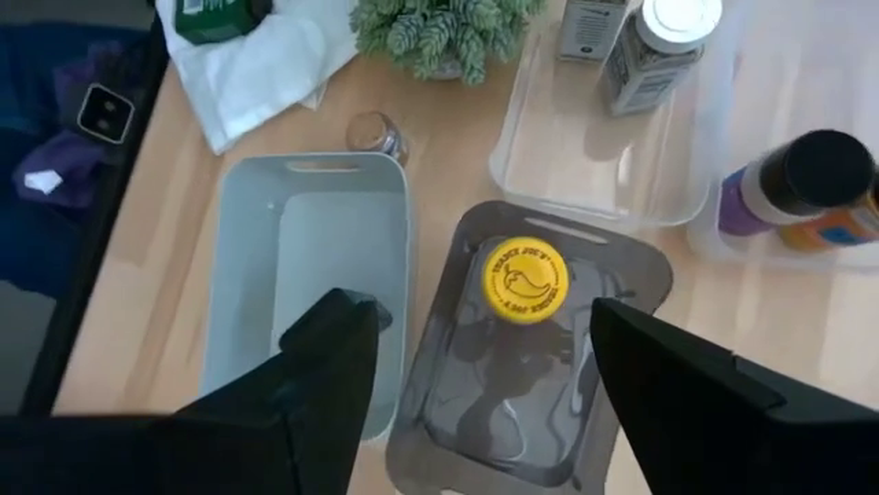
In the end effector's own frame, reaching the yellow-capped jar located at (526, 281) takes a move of 4.0cm right, 5.2cm down and 13.6cm forward.
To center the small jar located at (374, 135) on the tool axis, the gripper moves 5.9cm left and 1.6cm up.
